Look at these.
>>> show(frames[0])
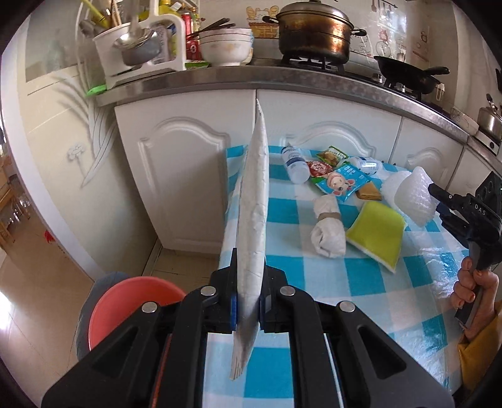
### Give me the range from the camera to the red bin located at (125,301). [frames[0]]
0.27 m

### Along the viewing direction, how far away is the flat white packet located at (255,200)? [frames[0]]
0.09 m

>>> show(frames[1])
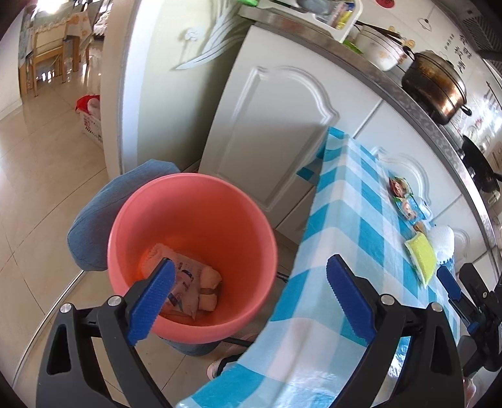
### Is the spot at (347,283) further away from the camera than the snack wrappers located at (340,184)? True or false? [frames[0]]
False

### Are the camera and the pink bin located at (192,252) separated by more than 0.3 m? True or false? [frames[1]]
True

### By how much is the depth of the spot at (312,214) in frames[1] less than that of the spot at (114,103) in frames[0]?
0.18 m

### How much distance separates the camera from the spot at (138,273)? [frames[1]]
0.31 m

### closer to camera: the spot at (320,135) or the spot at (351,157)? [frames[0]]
The spot at (351,157)

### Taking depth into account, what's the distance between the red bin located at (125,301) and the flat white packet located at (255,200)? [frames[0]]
0.34 m

